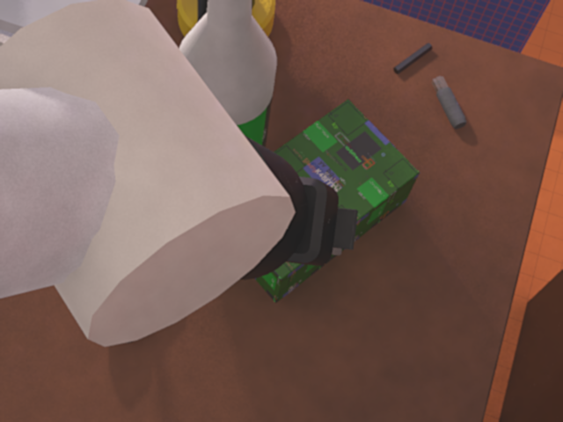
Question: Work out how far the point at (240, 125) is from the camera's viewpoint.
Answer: 70.4 cm

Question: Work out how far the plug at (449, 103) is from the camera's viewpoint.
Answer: 88.7 cm

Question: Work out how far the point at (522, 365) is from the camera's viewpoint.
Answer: 138.9 cm

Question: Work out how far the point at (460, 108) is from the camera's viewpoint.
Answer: 88.7 cm

